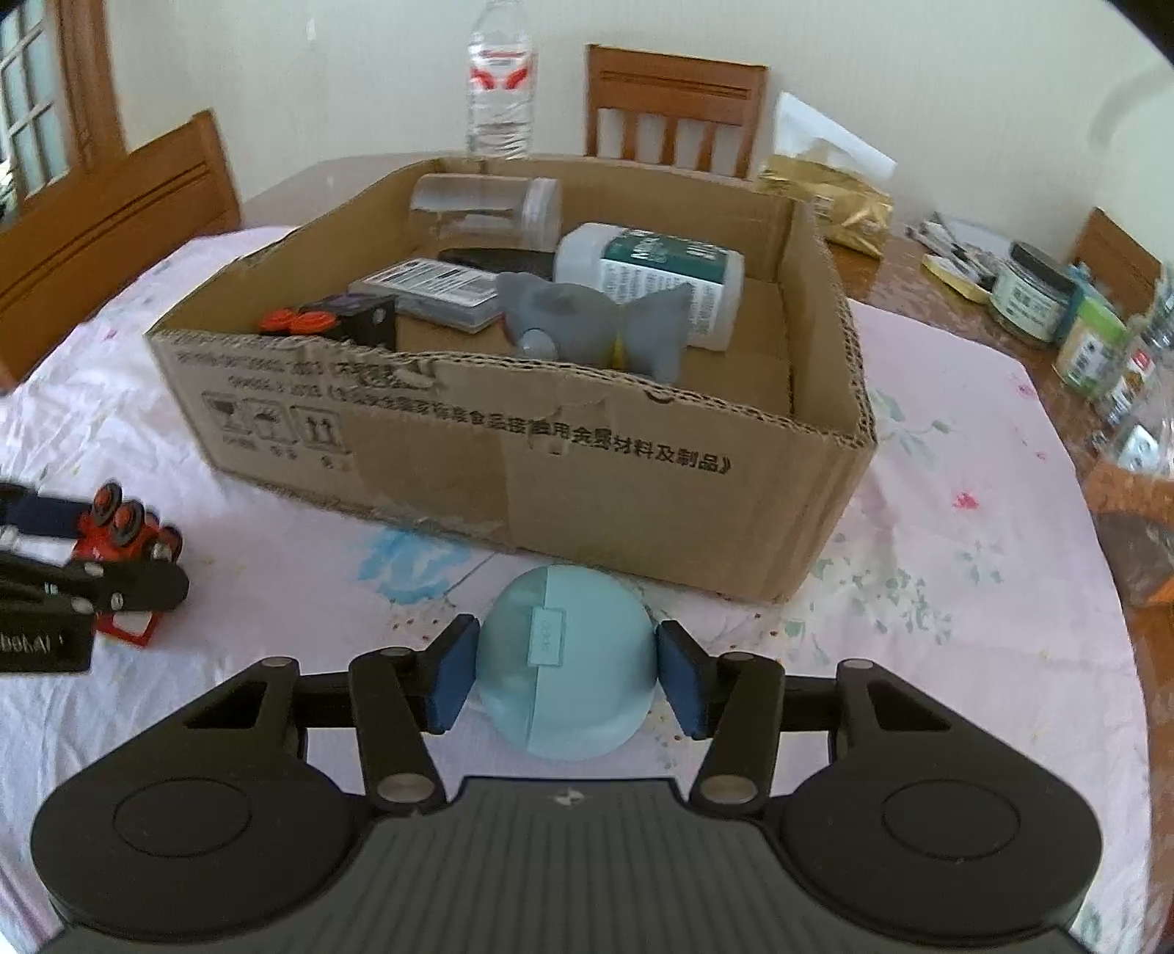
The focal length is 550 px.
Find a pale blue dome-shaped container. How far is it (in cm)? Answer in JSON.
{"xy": [565, 674], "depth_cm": 12.2}
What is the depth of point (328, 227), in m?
0.239
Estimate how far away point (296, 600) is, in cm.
17.2
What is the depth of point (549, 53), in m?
0.893
